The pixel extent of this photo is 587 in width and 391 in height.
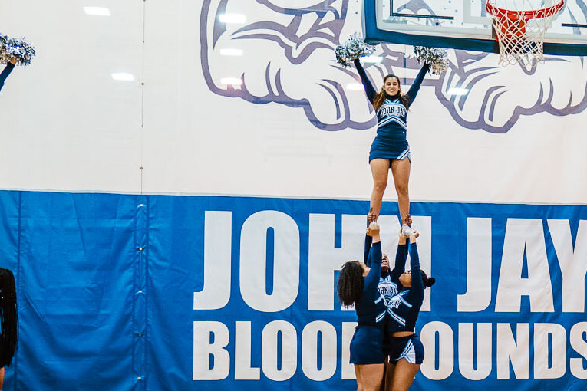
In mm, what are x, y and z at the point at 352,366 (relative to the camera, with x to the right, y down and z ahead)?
(667, 1918, 10391)

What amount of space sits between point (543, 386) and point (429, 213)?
2.41 m

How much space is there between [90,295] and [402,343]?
369 centimetres

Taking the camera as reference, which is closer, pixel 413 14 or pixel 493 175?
pixel 413 14

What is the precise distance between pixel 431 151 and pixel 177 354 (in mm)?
3670

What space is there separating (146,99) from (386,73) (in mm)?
2751

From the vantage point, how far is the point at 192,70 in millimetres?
10626

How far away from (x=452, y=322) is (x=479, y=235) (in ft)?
3.47

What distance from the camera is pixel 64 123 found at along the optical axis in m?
10.5

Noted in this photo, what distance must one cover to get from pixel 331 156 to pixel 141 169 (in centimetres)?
213

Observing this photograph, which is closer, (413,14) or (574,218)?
(413,14)

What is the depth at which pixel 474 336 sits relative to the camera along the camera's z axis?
10553mm

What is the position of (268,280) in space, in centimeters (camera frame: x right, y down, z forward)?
(-27, 95, 1045)

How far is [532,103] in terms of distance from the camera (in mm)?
10804

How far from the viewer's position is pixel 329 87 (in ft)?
35.1

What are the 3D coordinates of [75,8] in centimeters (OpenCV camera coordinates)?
(-242, -210, 1058)

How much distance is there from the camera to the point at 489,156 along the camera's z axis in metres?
10.8

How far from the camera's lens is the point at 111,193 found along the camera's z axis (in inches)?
412

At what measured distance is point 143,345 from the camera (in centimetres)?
1031

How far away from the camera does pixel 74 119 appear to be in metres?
10.5

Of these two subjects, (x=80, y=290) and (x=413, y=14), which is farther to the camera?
(x=80, y=290)
